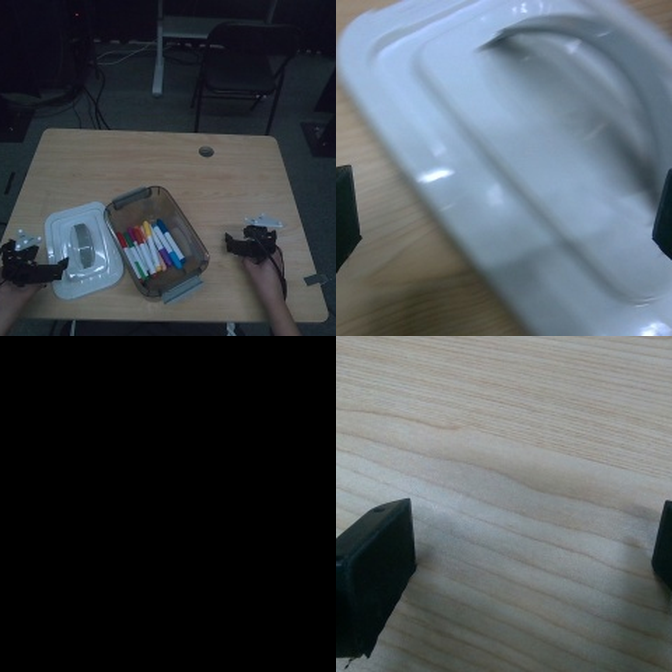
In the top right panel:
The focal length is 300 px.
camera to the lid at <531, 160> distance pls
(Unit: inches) I'd say 6.1 in.
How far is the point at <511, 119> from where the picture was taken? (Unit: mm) Maybe 163 mm.
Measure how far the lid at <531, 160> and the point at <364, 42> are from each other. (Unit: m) Around 0.118 m, point to point.
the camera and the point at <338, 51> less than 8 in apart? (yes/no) Yes
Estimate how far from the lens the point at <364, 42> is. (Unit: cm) It's roughly 16.9 cm from the lens.
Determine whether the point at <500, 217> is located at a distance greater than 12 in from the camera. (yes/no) No
